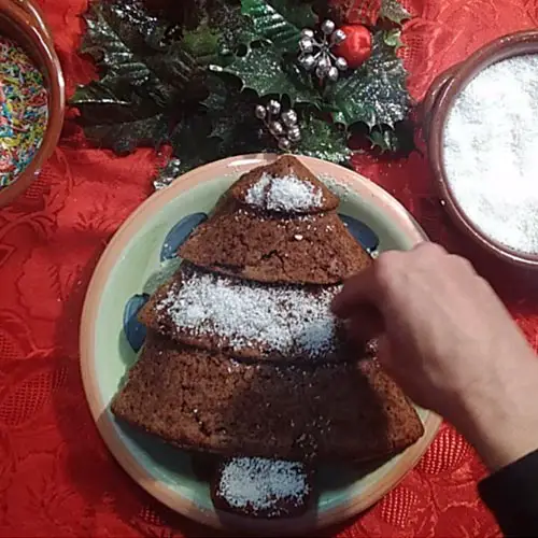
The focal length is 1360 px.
- line length the holly leaf seen at <271, 75> to the cake top tier seen at <284, 189>: 11.9 cm
- the silver berry cluster seen at <322, 52> depth from viewpoint: 115.3 cm
- sensor-to-cake bottom tier seen at <267, 405> distance: 107.0 cm
- spatial distance the silver berry cluster seen at <322, 52> to the cake bottom tier seen at <267, 405>: 30.6 cm
- the tiered chocolate cake seen at <264, 350> observed depth: 107.2 cm
- range to the point at <232, 255>: 109.4 cm
- camera-to-cake top tier seen at <284, 189> distance: 108.8 cm
